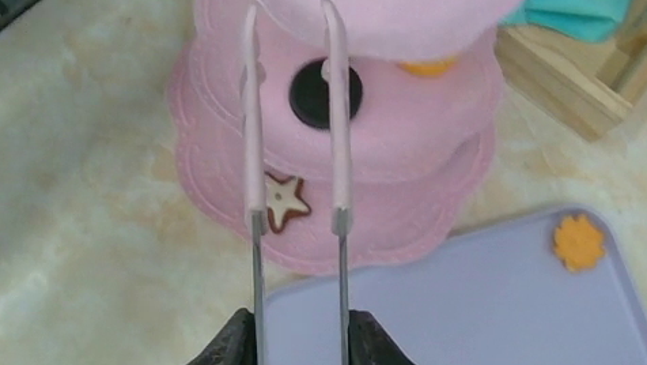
Moving the lilac tray @ (525,331) toward the orange sweet @ (576,239): up or down, as seen in the picture?
Options: down | up
up

On which side of the lilac tray @ (525,331) do the gripper's jaws appear in the photo, left or right?
Options: left | right
left

Is the gap between the gripper fingertips and the black round @ (309,86) larger than 100 mm, measured in a straight line?
Options: Yes | No
Yes

The black round @ (309,86) doesn't move. Which way, right or left, does the orange sweet @ (576,239) need to travel in the image to reach it?
Options: left | right
left

